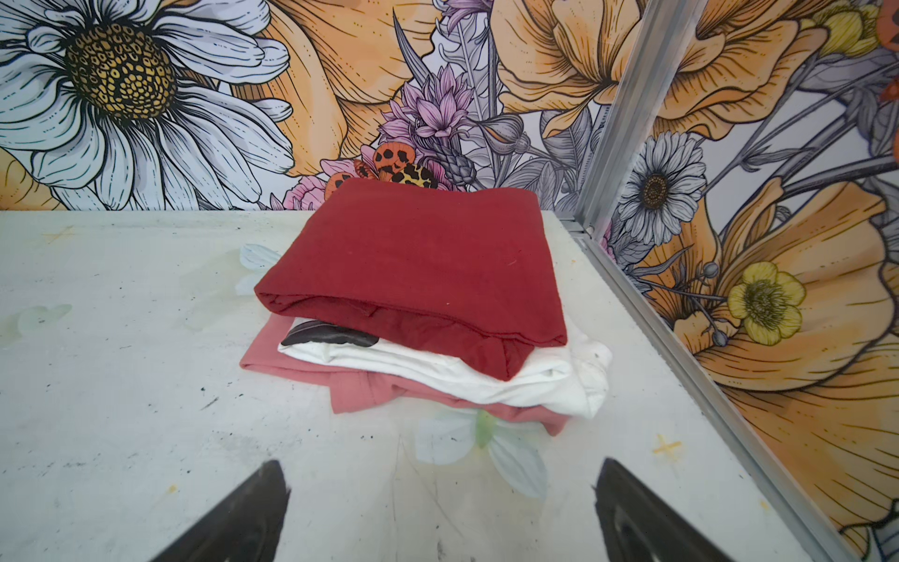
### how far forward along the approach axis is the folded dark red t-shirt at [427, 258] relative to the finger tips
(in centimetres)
17.6

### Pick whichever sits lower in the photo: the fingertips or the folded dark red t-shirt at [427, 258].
the fingertips

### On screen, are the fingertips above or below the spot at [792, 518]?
above

